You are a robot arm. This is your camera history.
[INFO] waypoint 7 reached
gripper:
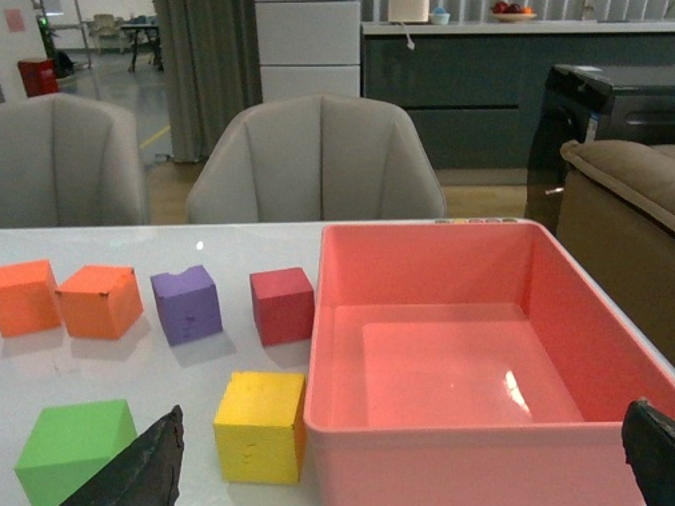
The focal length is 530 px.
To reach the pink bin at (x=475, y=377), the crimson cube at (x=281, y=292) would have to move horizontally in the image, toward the right.
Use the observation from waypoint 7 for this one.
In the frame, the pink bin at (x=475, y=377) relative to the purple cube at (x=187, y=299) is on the right.
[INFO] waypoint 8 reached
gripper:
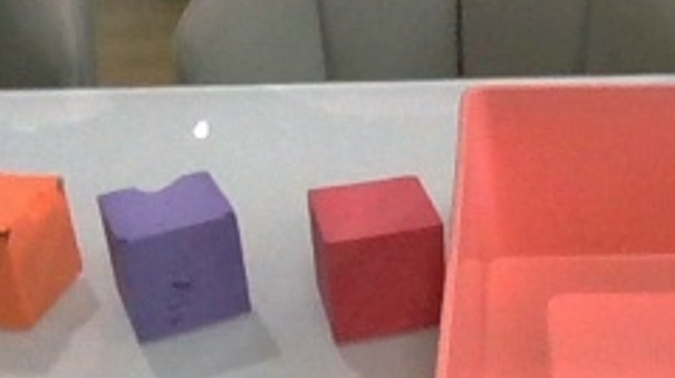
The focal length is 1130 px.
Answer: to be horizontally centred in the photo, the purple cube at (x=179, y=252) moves right.
